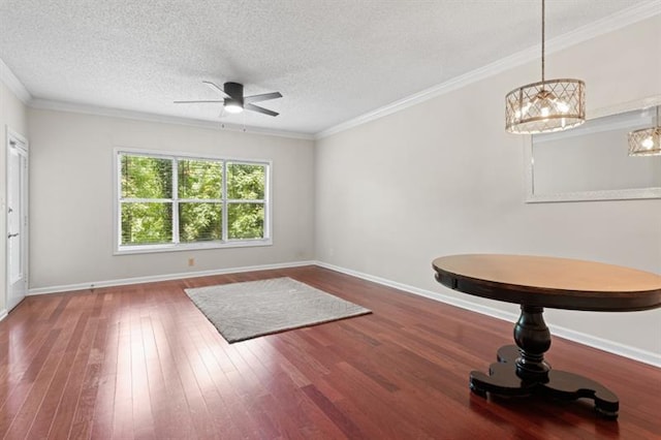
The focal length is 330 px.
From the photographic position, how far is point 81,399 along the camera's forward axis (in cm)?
199

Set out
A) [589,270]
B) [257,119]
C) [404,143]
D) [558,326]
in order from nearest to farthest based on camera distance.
[589,270]
[558,326]
[404,143]
[257,119]

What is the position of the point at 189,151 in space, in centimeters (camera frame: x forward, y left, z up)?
(551, 239, 116)

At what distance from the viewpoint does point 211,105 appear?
15.5 feet

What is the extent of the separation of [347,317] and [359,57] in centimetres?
267

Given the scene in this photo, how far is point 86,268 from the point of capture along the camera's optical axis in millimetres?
4754

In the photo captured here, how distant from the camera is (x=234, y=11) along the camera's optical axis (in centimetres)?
247

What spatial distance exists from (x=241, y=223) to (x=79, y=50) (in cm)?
355

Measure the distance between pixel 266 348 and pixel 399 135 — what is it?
3.36 m

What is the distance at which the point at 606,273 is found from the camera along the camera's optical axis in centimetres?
180

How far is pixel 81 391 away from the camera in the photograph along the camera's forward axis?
2.07 metres

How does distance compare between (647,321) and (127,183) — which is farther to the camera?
(127,183)

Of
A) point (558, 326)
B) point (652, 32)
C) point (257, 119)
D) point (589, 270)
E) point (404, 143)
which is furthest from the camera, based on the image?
point (257, 119)

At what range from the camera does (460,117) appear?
3805 mm

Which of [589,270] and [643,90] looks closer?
[589,270]

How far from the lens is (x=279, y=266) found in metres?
6.35

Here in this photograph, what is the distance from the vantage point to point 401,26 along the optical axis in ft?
8.82

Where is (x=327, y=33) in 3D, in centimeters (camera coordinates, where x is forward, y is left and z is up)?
(280, 2, 161)

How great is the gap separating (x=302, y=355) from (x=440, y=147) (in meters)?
2.94

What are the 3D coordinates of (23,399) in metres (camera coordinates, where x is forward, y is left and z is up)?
(1.98, 1.87, -1.09)

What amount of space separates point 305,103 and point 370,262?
8.61 ft

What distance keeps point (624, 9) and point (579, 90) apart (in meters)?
1.43
